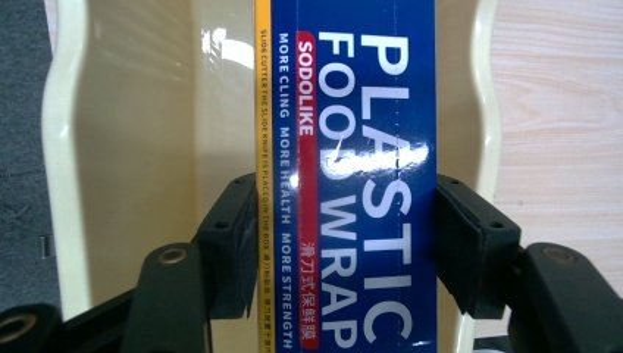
### Are the camera and the spot at pixel (263, 339) separated by more than 12 cm?
nope

### In this picture, how far from the camera is the spot at pixel (513, 43)?
approx. 27.9 cm

### Could you estimate how far the spot at pixel (312, 44) is from the camera?
approx. 8.5 cm

### Can you measure the spot at pixel (469, 259) to the spot at pixel (513, 43)?
approx. 28.1 cm

### What depth would a depth sensor at the camera report for the spot at pixel (469, 259)?
approx. 7.6 cm

### Roughly how much farther back than the spot at pixel (451, 205) is the spot at pixel (141, 250)?
approx. 7.8 cm

### Kindly provide the distance between the spot at pixel (451, 205) and the spot at pixel (141, 250).
approx. 14.9 cm

### Length of the straight line joining the spot at pixel (75, 275) and the spot at pixel (263, 339)?
approx. 7.9 cm

